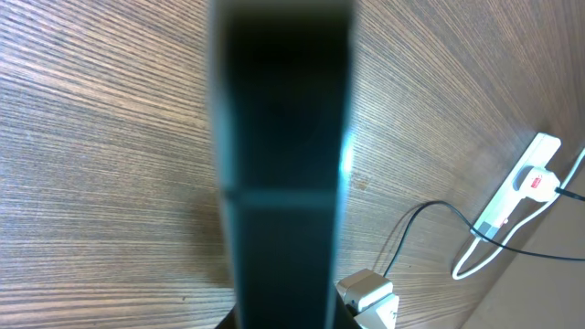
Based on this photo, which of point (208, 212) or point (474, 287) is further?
point (474, 287)

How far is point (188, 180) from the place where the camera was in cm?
20.2

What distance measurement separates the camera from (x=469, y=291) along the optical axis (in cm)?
70.2

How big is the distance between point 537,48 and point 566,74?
13.0cm

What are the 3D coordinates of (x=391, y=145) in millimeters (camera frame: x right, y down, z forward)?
(100, -20, 299)

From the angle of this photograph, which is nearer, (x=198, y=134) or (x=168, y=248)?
(x=198, y=134)

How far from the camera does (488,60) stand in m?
0.320

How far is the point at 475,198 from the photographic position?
0.471m

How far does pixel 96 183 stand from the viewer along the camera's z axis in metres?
0.173

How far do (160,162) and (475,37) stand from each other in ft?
1.024

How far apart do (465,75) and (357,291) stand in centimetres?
25.3

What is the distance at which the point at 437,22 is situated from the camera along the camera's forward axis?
0.840 ft

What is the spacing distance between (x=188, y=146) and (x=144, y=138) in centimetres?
2.7

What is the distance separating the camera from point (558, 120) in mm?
502

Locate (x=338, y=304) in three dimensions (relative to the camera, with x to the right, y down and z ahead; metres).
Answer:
(0.010, 0.029, 0.062)

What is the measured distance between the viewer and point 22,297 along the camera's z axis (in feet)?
0.591
